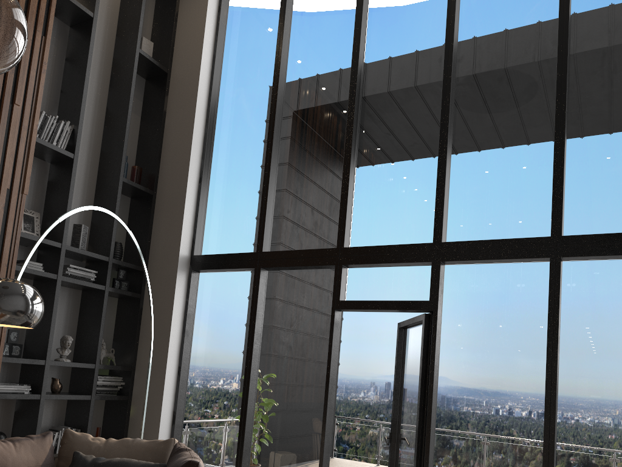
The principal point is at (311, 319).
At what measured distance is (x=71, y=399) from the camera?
16.7ft

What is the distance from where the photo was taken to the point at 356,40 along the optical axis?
4.83 m

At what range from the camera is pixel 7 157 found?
406 centimetres

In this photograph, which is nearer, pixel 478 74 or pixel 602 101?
pixel 602 101

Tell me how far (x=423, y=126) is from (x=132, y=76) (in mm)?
2953

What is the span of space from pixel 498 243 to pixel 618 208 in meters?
0.81

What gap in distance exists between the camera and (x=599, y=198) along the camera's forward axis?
3.77 m

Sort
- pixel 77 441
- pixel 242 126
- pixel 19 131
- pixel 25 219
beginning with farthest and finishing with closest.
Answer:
pixel 242 126, pixel 25 219, pixel 19 131, pixel 77 441

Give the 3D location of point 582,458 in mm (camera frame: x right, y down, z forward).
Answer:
(1840, 933, 3599)

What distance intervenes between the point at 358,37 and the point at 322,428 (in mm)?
3506

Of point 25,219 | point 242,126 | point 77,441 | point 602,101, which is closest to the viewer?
point 77,441

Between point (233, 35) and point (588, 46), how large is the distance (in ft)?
11.7

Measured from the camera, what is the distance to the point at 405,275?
4.40m

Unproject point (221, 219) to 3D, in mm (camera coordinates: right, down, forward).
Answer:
(-922, -1038, 5472)

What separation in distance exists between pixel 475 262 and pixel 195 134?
319 cm

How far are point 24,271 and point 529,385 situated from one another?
4.06 meters

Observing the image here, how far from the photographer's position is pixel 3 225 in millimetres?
4062

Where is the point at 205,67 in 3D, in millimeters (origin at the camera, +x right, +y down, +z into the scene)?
(-1111, -2664, 5605)

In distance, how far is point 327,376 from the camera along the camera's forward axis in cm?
451

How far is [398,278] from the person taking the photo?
14.5 feet

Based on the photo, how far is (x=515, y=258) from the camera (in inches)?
153
